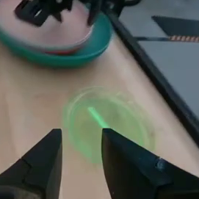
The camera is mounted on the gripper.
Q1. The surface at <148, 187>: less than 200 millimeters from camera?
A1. Yep

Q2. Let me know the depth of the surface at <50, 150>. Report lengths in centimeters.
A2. Roughly 7.8 centimeters.

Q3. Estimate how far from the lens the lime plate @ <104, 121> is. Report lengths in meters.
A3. 0.402 meters.

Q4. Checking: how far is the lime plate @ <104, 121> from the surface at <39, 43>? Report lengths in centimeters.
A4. It comes to 17.3 centimeters.

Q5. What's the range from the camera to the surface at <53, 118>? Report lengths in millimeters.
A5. I'd estimate 371 millimeters.

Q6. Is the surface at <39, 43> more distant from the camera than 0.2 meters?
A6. Yep

